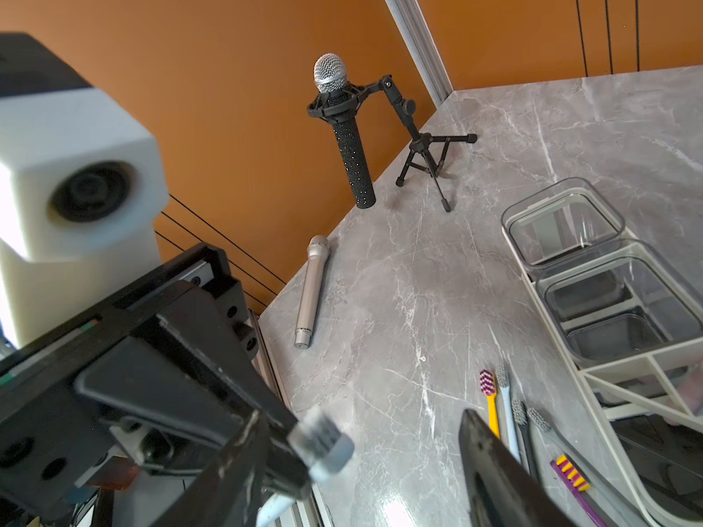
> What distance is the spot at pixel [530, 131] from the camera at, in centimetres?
48.0 cm.
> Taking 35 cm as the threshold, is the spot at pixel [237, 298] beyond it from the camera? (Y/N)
N.
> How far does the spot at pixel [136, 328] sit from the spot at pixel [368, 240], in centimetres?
50.0 cm.
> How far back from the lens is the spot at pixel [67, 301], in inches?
4.2 in.
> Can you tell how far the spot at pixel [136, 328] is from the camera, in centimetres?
11.1 cm.
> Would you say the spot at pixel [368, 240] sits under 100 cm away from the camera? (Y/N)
Y.
